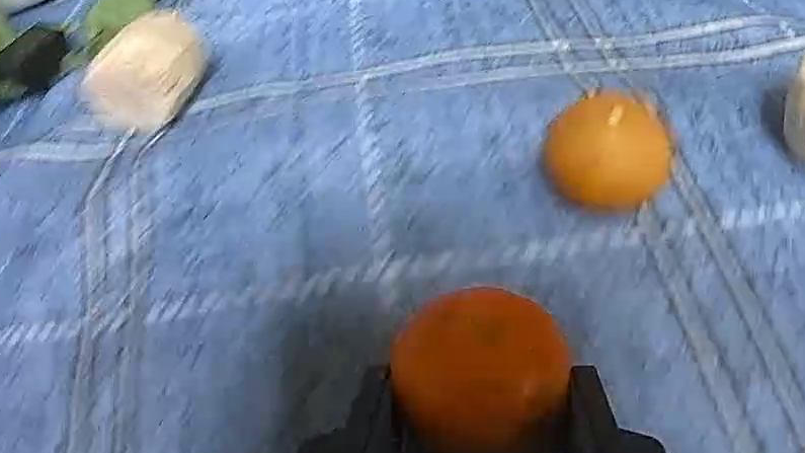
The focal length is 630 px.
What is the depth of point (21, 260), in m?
0.158
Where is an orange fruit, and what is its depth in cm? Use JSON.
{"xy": [484, 361], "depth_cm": 10.7}
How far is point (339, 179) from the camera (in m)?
0.172
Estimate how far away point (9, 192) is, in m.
0.177
